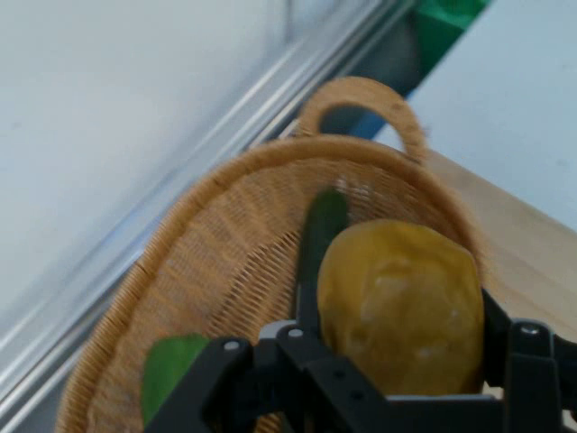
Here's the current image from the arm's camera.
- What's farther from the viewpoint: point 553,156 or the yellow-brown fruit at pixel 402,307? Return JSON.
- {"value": "point 553,156"}
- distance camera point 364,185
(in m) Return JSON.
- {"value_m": 0.484}
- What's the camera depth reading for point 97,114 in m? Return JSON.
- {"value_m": 0.556}
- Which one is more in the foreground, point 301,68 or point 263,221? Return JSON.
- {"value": "point 263,221"}
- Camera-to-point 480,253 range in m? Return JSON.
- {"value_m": 0.408}
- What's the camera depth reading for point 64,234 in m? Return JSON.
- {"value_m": 0.597}
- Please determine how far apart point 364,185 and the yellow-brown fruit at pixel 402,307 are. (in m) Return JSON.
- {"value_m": 0.344}
